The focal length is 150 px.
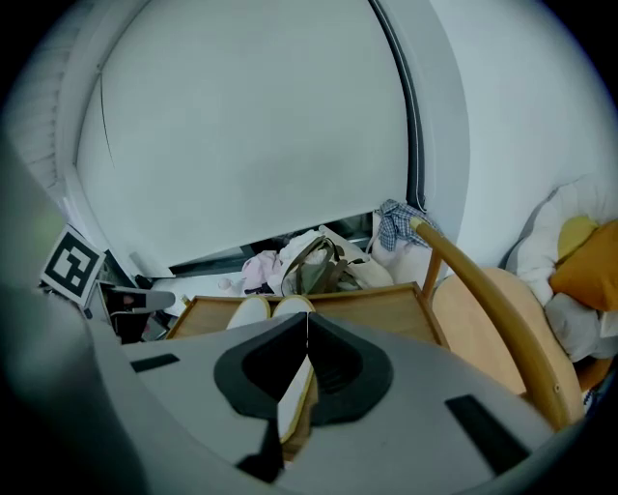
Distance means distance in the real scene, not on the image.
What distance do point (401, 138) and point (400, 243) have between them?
420mm

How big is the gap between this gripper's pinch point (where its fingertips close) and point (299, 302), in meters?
0.204

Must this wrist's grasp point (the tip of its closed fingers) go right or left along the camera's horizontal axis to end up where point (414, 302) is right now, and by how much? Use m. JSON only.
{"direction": "right", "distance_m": 0.209}

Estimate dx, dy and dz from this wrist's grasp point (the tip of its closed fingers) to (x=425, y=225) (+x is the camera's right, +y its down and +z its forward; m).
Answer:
(0.207, -0.088, 0.110)

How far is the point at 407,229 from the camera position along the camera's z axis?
440 millimetres

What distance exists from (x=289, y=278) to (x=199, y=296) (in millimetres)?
340

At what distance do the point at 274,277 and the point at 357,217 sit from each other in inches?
23.84

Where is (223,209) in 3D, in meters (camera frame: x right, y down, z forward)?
(-0.418, -0.174, 0.628)

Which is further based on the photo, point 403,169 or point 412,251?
point 403,169

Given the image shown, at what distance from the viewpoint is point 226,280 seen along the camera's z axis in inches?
28.44

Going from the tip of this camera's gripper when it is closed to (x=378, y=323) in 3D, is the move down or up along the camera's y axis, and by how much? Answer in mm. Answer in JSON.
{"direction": "down", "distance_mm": 88}

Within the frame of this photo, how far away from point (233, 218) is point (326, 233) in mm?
458

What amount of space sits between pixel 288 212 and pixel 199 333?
557 mm

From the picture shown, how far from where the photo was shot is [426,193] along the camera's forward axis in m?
0.488

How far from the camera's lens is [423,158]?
1.419ft

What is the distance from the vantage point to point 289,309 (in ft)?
0.952

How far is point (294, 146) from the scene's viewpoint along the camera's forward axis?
1.603 feet

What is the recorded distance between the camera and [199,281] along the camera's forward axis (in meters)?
0.979

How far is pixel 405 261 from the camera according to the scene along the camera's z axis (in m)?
0.473

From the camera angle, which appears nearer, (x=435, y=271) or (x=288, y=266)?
(x=435, y=271)

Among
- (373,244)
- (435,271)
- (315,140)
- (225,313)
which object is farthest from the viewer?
(373,244)

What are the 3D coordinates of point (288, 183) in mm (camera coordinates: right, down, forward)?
(-94, -259, 574)

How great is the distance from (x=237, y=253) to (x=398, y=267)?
1.059 metres

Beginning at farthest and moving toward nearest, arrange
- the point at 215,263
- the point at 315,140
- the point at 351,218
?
1. the point at 215,263
2. the point at 351,218
3. the point at 315,140

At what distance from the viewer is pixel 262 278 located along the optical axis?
72.7 centimetres

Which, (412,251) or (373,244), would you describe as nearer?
(412,251)

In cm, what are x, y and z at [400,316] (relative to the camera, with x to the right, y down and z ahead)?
(16.4, 13.1, 22.8)
